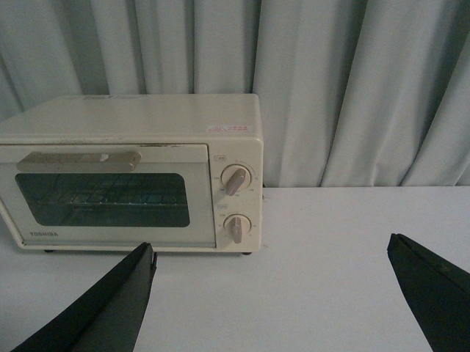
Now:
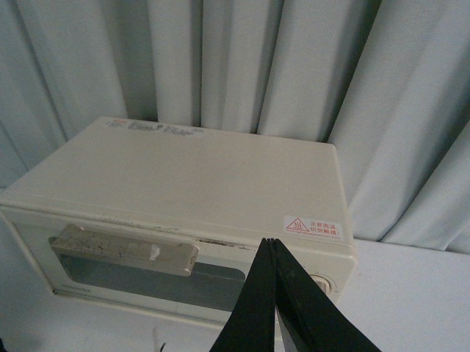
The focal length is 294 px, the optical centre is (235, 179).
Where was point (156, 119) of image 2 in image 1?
[108, 93]
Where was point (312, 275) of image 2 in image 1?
[233, 164]
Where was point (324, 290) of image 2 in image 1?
[245, 176]
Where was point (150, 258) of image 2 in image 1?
[101, 160]
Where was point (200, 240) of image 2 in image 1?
[141, 146]
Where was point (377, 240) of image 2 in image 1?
[317, 185]
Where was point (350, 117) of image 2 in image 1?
[263, 67]
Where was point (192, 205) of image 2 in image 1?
[135, 128]
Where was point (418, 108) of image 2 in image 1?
[313, 54]
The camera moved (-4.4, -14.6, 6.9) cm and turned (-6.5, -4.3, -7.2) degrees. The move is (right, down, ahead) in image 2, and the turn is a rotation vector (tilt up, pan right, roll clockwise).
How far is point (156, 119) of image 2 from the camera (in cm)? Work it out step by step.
Same point in image 1: (108, 93)
Lens distortion: small
With the camera's turn undone = (108, 93) rotated by (6.5, 4.3, 7.2) degrees = (142, 44)
Shift in y = 44 - 119 = -75 px
Pixels from centre = 44 - 179 = -135 px
Depth = (focal length · move down - pixels from centre · move ahead) / shift = (294 · (-14.6) - (-135) · 6.9) / (-75) = (-4292.4 - (-931.5)) / (-75) = -3360.9 / (-75) = 44.8 cm
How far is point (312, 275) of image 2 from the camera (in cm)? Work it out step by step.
Same point in image 1: (233, 164)
Lens distortion: small
With the camera's turn undone = (233, 164) rotated by (6.5, 4.3, 7.2) degrees = (259, 131)
Shift in y = 131 - 275 = -144 px
Pixels from centre = 131 - 179 = -48 px
Depth = (focal length · move down - pixels from centre · move ahead) / shift = (294 · (-14.6) - (-48) · 6.9) / (-144) = (-4292.4 - (-331.2)) / (-144) = -3961.2 / (-144) = 27.5 cm
